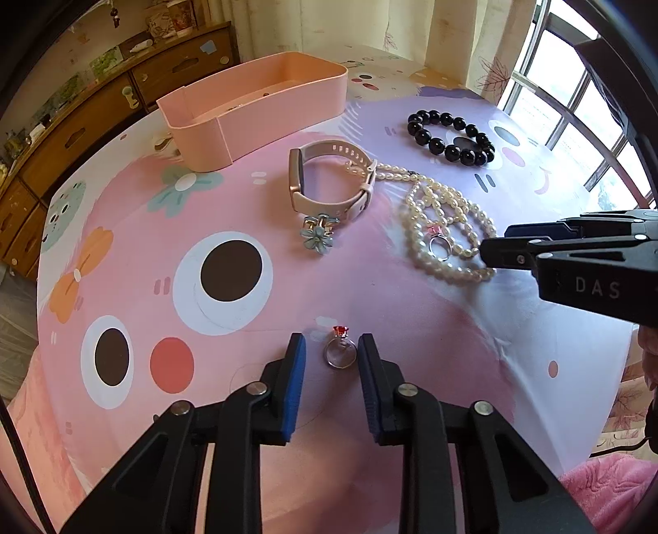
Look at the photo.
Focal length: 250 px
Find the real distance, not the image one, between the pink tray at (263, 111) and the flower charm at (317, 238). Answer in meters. Estimated: 0.120 m.
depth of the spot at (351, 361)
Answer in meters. Roughly 0.126 m.
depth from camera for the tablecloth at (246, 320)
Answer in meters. Somewhere near 0.135 m.
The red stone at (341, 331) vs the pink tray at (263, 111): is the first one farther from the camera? No
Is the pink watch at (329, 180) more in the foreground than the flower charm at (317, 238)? No
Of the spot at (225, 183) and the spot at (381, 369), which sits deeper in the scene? The spot at (225, 183) is further away.
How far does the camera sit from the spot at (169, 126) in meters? Looks like 0.143 m.
